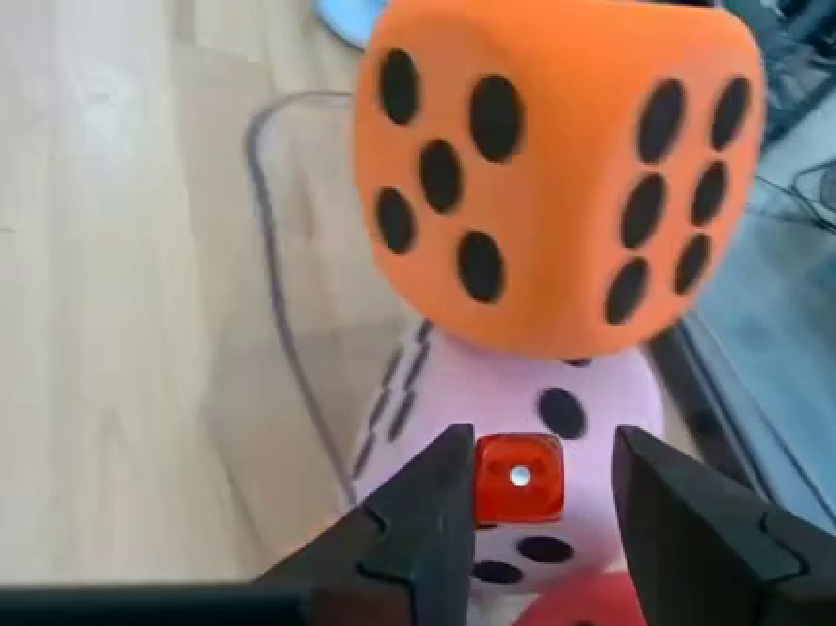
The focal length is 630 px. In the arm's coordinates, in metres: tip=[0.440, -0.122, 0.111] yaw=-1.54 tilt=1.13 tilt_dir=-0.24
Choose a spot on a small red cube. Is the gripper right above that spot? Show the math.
Small red cube: at (513, 481)
Where the gripper would land: (553, 453)
Offset right in the picture ≈ -0.008 m
Offset up in the picture ≈ -0.008 m
Picture right, in the arm's axes = (cos(yaw), sin(yaw)) = (cos(-1.54), sin(-1.54)) = (0.031, -1.000)
Picture up, in the arm's axes = (-sin(yaw), cos(yaw)) = (1.000, 0.031)
Move = offset right × picture right + offset up × picture up = -0.008 × (0.031, -1.000) + (-0.008) × (1.000, 0.031) = (-0.008, 0.008) m
New position = tip + move = (0.440, -0.122) + (-0.008, 0.008) = (0.432, -0.114) m
Length of the move = √((-0.008)² + 0.008²) = 0.011 m
Lined up (within 0.02 m)? 0.011 < 0.02, so yes
